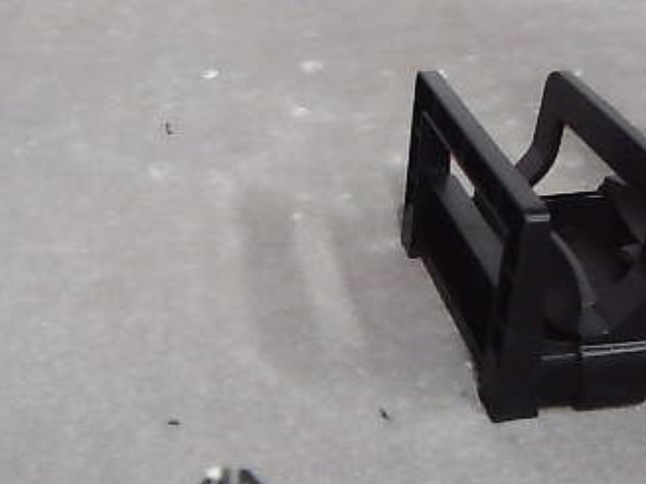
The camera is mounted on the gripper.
Seen from the camera, pixel (508,321) lies at a depth of 29 cm.
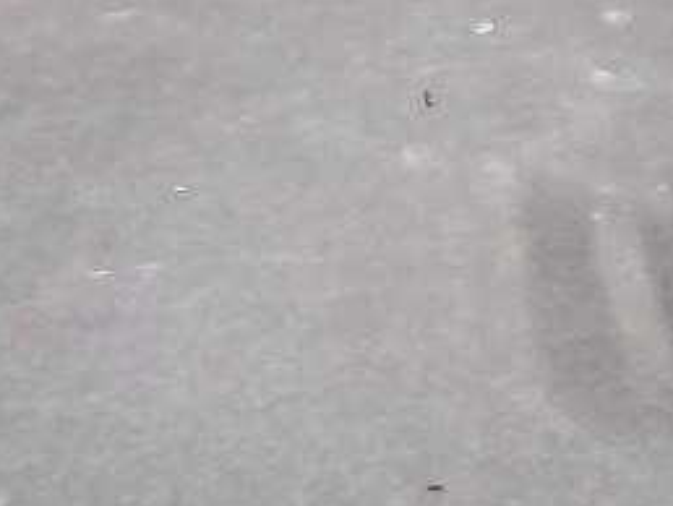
Seen from the camera, pixel (27,429) lies at a depth of 35 cm.
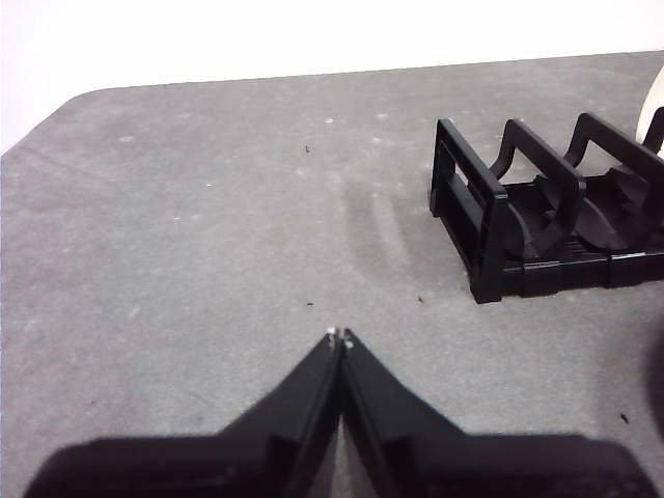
Seen from the camera, pixel (381,93) lies at a depth of 64 cm.
